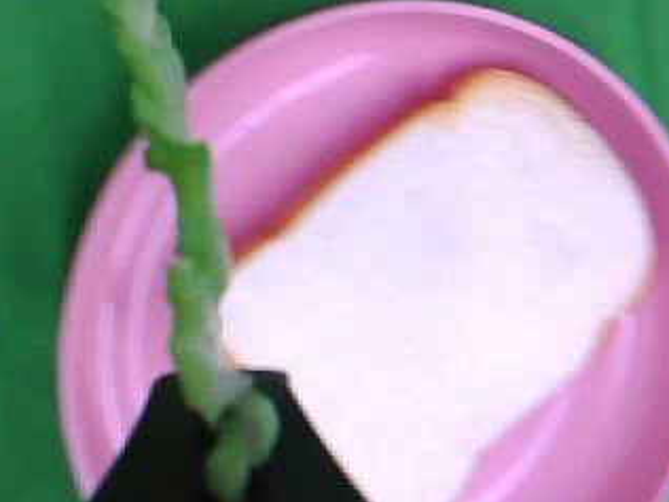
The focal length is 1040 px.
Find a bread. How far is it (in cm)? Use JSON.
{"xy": [451, 276], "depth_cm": 31.7}
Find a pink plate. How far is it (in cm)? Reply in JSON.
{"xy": [568, 494], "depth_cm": 34.5}
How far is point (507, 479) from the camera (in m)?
0.346
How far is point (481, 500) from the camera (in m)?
0.344
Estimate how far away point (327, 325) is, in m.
0.309
